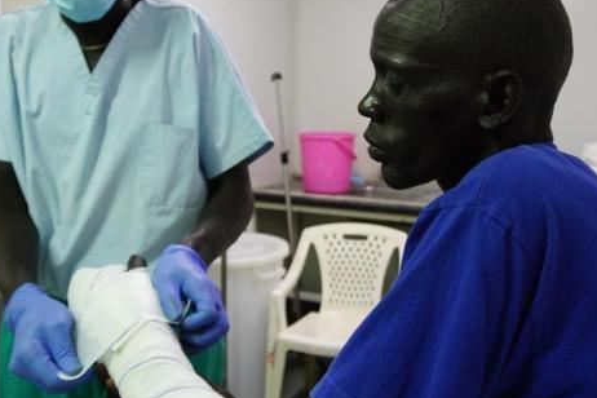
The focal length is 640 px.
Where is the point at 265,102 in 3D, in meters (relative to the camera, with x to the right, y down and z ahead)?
(-0.18, -0.53, 3.50)

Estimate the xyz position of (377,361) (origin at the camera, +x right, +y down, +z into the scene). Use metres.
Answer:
(0.06, 0.12, 0.48)

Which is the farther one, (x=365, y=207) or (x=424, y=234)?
(x=365, y=207)

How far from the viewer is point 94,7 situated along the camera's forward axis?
46.7 inches

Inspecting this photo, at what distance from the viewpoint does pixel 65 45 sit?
1204mm

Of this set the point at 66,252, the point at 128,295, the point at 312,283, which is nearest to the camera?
the point at 128,295

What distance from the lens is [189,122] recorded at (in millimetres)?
1210

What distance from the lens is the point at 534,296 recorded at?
1.57 ft

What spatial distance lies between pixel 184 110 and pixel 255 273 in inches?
54.3

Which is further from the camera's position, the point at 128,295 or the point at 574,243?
the point at 128,295

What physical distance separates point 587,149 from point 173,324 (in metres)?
2.44

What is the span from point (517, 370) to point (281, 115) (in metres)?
3.10

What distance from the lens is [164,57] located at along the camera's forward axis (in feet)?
3.99

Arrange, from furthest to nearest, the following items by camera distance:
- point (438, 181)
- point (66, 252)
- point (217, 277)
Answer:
1. point (217, 277)
2. point (66, 252)
3. point (438, 181)

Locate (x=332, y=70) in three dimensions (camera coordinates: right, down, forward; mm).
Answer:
(199, -744, 3673)

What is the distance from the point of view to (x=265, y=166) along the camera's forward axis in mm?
3521

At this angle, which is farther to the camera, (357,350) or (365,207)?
(365,207)

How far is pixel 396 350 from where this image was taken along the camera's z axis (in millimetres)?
481

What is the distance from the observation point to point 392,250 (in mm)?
2648

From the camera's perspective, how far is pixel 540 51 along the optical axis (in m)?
0.53

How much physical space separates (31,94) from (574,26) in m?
2.66

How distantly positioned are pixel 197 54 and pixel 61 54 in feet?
0.81

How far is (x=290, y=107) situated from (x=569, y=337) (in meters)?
3.36
